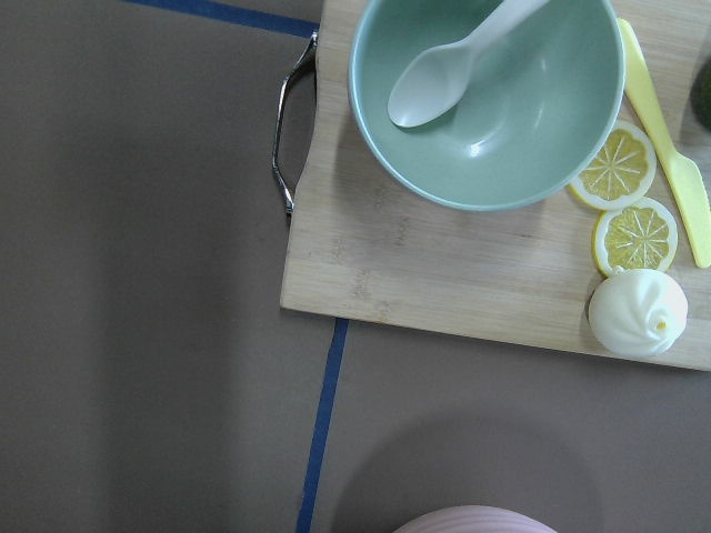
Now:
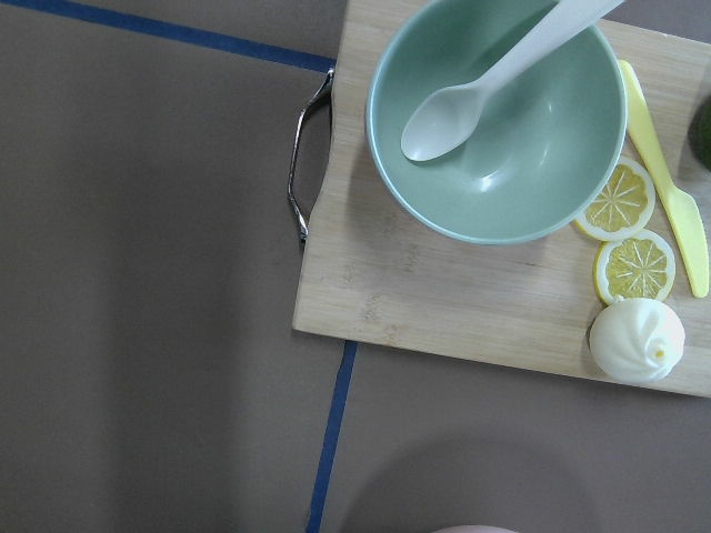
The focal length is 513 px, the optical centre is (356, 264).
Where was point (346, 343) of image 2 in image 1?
[336, 321]
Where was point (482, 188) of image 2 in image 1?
[474, 154]
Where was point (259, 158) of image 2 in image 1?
[241, 129]
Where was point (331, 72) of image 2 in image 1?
[315, 37]
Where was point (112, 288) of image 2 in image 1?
[93, 267]
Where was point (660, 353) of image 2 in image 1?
[662, 325]
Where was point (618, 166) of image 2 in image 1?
[616, 130]
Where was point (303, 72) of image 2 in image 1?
[286, 38]
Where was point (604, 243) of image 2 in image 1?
[603, 212]
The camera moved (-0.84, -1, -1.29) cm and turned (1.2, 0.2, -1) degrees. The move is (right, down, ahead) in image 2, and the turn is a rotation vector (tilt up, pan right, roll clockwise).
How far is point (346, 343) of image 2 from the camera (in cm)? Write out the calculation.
Match in image 1: (336, 321)
Lens distortion: small
Corrected for the turn = (336, 321) rotated by (-1.2, -0.2, 1) degrees = (333, 332)
Parallax in x = 333 - 346 = -13 px
Pixels from centre = 333 - 356 = -23 px
Depth = (focal length · move right - pixels from centre · move ahead) / parallax = (513 · (-0.84) - (-23) · (-1.29)) / (-13) = (-430.92 - 29.67) / (-13) = -460.59 / (-13) = 35.4 cm
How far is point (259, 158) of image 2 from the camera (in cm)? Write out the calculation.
Match in image 1: (241, 129)
Lens distortion: small
Corrected for the turn = (241, 129) rotated by (-1.2, -0.2, 1) degrees = (242, 138)
Parallax in y = 138 - 158 = -20 px
Pixels from centre = 138 - 264 = -126 px
Depth = (focal length · move down - pixels from centre · move ahead) / parallax = (513 · (-1) - (-126) · (-1.29)) / (-20) = (-513 - 162.54) / (-20) = -675.54 / (-20) = 33.8 cm
